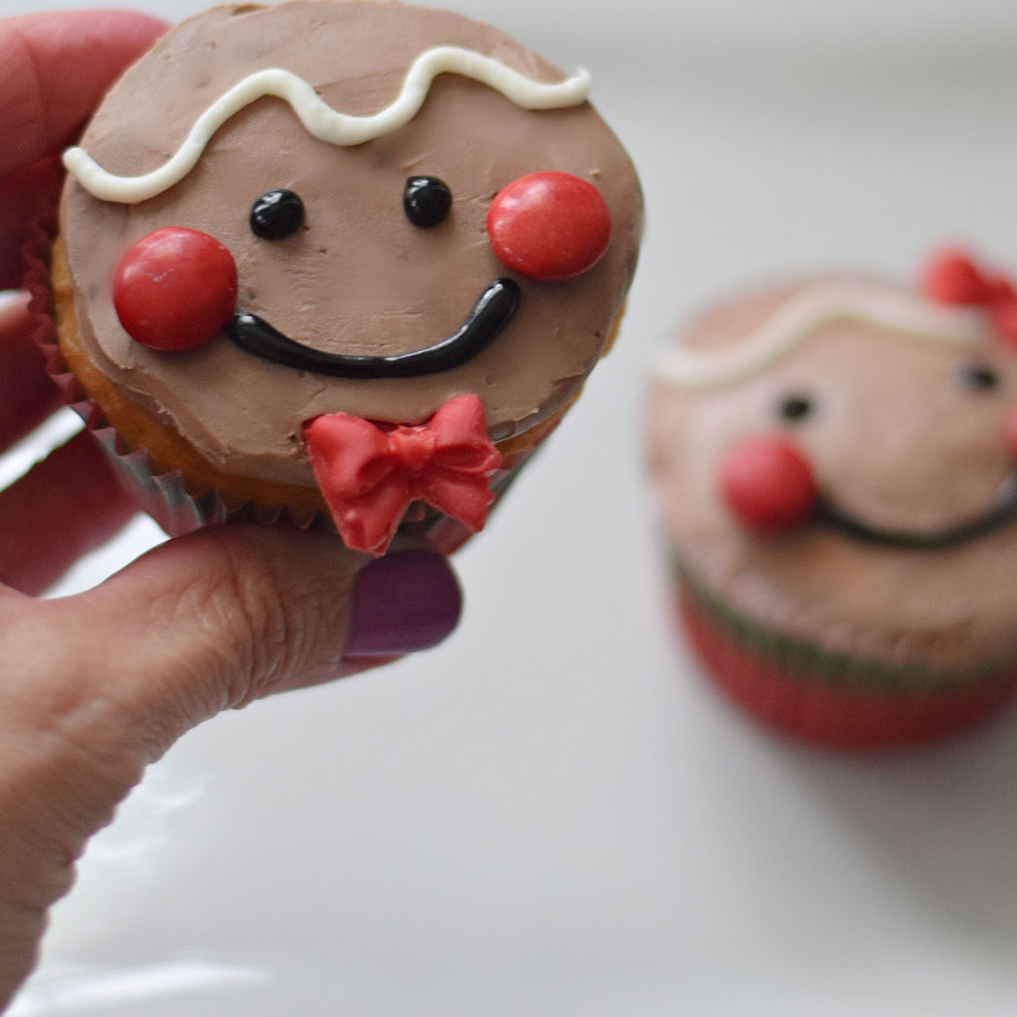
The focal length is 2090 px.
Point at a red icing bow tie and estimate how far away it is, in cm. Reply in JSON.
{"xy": [401, 470], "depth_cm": 22.8}
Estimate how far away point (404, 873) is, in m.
0.320
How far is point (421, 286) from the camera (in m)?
0.238
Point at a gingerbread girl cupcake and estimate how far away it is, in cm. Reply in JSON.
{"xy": [876, 498], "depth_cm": 31.9}
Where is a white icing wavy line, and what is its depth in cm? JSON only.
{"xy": [325, 112], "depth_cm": 23.8}
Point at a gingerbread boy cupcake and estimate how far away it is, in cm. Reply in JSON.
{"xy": [335, 265], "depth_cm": 23.8}
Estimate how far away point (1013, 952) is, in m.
0.319
